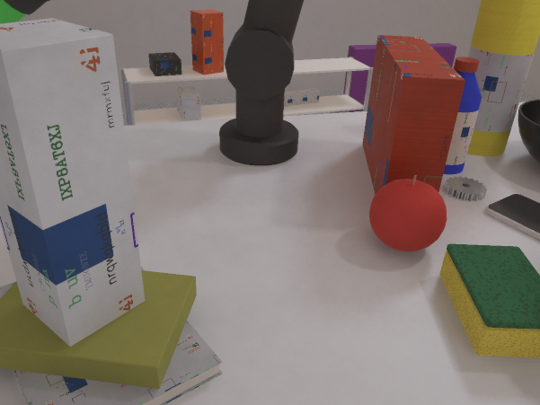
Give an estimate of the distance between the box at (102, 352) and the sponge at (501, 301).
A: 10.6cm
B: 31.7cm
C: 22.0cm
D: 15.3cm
B

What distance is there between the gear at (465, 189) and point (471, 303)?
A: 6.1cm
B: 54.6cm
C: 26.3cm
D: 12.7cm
C

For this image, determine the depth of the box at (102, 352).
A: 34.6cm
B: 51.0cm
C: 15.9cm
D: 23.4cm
A

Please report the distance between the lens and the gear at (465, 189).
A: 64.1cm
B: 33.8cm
A

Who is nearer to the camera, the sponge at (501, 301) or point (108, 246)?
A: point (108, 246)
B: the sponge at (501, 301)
A

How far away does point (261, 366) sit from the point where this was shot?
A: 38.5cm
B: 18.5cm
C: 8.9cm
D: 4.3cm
A

